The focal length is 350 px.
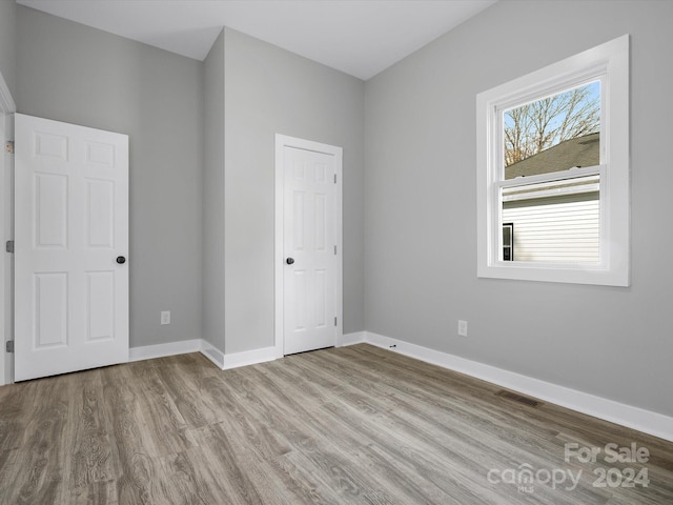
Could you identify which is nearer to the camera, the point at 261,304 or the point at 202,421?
the point at 202,421

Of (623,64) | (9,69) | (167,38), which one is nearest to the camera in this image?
(623,64)

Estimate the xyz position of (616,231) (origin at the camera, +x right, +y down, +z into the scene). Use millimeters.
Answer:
(1720, -126, 2162)

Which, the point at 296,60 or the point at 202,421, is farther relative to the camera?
the point at 296,60

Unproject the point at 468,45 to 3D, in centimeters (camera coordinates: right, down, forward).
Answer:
(113, -176, 301)

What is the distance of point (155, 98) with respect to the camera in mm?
3477

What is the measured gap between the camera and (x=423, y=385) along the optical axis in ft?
9.00

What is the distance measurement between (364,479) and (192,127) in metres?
3.53

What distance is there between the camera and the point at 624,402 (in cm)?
213

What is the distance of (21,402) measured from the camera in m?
2.40

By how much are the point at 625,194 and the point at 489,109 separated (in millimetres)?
1201

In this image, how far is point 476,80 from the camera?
294 cm

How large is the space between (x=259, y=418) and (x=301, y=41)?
3.30 metres

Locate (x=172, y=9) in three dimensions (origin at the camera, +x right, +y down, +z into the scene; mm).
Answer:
(-1361, -2017, 2932)

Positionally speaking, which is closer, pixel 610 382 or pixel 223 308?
pixel 610 382

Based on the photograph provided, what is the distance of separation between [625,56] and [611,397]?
6.80ft

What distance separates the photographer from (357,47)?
11.5 ft

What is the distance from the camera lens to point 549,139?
8.61 ft

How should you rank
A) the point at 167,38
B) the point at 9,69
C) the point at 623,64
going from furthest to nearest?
the point at 167,38, the point at 9,69, the point at 623,64

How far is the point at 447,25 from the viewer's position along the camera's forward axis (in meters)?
3.10

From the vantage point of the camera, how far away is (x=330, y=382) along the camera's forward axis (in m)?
2.83

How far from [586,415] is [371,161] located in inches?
119

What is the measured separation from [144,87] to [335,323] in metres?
3.06
